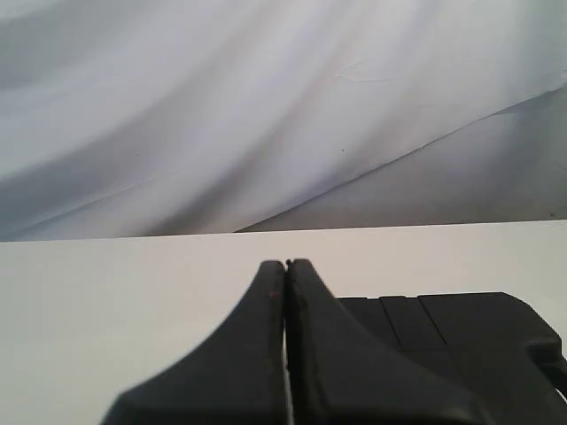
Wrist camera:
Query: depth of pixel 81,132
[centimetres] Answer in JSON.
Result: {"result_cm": 77.0}
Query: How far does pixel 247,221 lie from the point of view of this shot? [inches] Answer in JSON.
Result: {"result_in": 35.8}
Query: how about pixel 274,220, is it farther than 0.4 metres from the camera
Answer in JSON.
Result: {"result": true}
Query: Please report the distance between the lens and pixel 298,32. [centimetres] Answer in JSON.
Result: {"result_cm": 78.1}
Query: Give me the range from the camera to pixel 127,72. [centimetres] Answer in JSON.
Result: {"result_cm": 74.8}
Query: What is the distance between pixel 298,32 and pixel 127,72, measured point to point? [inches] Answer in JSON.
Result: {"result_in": 12.0}
